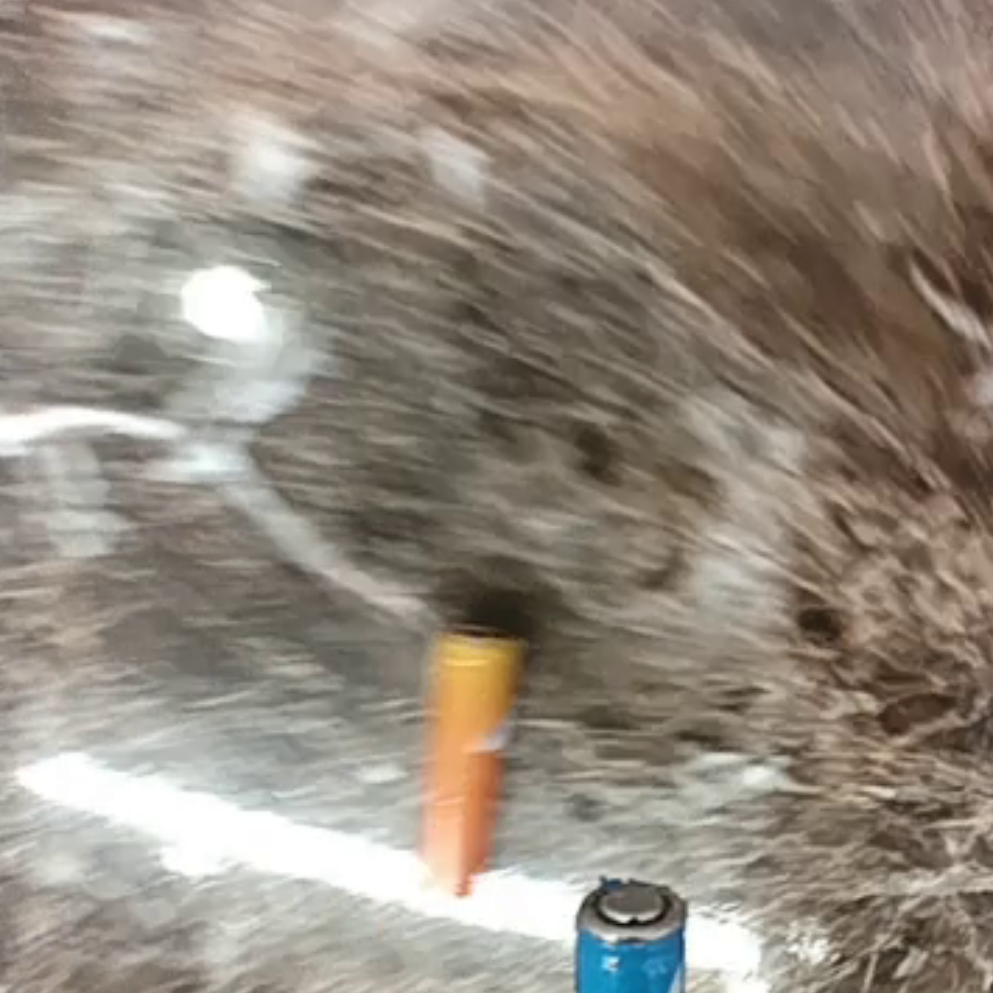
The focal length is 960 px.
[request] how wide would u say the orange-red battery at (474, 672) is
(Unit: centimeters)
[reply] About 1.1 cm.
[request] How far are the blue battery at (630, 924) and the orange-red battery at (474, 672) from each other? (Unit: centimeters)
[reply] About 6.3 cm.
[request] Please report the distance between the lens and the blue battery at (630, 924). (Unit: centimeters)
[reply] About 8.2 cm.
